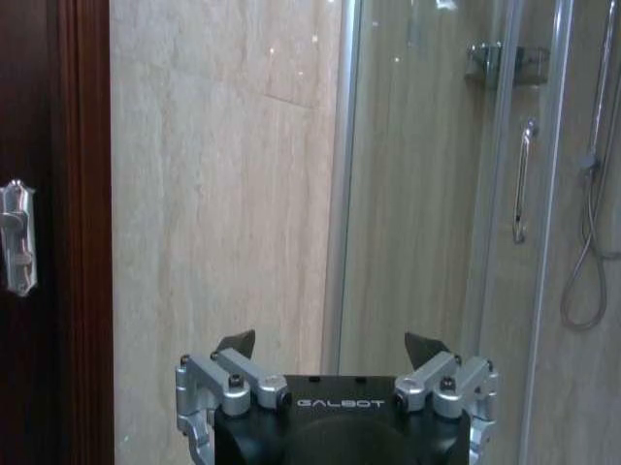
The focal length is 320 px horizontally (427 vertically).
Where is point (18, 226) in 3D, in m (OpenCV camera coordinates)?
(-0.462, -0.012, 0.501)

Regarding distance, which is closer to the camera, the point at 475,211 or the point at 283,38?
the point at 475,211

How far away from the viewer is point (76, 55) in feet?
1.502

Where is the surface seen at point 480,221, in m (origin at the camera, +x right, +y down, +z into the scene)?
(0.296, -0.020, 0.555)

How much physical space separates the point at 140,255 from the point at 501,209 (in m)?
0.615

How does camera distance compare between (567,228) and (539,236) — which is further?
(567,228)

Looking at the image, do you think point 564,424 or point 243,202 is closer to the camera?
point 243,202

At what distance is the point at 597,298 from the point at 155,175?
4.291 feet

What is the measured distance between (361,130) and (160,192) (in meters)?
0.462

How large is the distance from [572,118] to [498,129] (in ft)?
2.688

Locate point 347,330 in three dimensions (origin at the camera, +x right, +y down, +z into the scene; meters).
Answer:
(0.088, 0.177, 0.791)

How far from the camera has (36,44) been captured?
50.6 cm

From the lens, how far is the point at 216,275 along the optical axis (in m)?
0.627

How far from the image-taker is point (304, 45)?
0.702m

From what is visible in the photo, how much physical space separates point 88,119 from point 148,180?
10.6cm

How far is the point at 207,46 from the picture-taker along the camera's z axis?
22.76 inches

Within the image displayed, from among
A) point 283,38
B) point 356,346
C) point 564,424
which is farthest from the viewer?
point 564,424

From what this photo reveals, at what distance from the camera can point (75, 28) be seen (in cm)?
45.5

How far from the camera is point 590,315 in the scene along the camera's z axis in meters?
1.032

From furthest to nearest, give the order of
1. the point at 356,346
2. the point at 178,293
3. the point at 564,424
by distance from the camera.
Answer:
the point at 564,424
the point at 356,346
the point at 178,293

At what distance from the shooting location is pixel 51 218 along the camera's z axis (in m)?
0.516

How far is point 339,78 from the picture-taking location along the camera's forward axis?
76.7 centimetres

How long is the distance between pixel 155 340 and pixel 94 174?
0.767 ft
